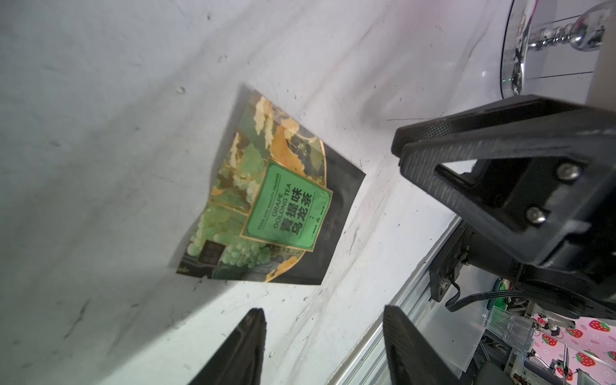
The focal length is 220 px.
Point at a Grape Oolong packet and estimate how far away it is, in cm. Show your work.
Location: (274, 214)
Edges: (247, 280), (309, 131)
Size in the image = sqrt((309 - 247)^2 + (280 - 131)^2) = 161 px
True size: about 8.0 cm
Distance from the camera = focal length * true size / size in the image = 220 * 8.0 / 161 = 10.9 cm
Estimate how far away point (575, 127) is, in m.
0.078
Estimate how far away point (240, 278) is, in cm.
11.0
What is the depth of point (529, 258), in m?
0.097
